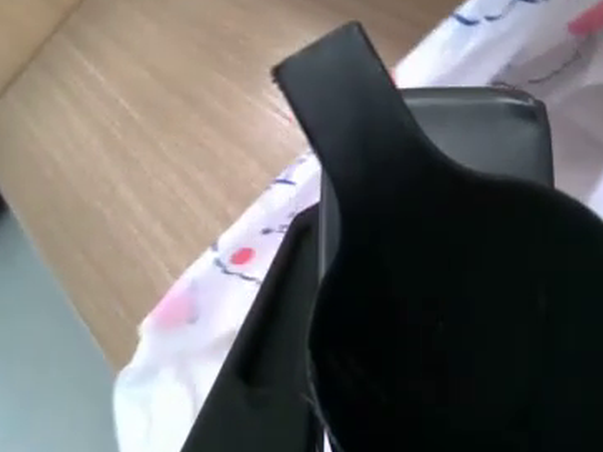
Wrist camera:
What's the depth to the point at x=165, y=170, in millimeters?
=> 396 mm or so.
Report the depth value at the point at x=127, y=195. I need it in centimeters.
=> Roughly 40 cm.
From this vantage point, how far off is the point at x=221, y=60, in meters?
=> About 0.41 m.
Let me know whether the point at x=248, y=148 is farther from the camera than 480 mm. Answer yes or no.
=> no
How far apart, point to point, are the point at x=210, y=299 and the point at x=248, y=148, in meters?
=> That's roughly 0.13 m.
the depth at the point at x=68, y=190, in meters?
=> About 0.44 m.
